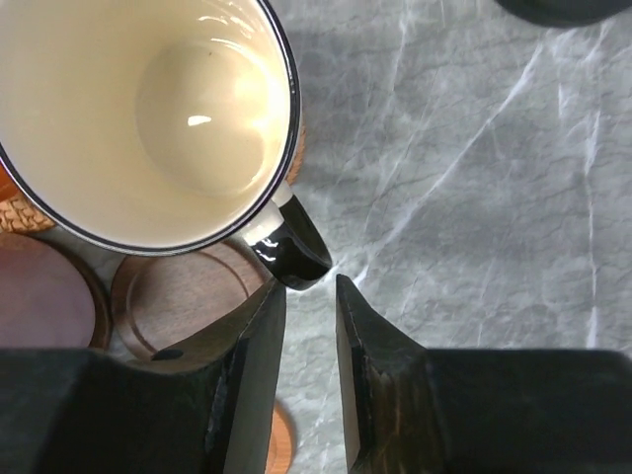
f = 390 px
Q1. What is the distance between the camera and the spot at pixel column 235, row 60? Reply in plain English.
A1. About 16.9 cm.

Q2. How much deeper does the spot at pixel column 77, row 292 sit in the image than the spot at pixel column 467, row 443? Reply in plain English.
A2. by 16.4 cm

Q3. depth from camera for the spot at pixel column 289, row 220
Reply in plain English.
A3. Around 12.8 cm.

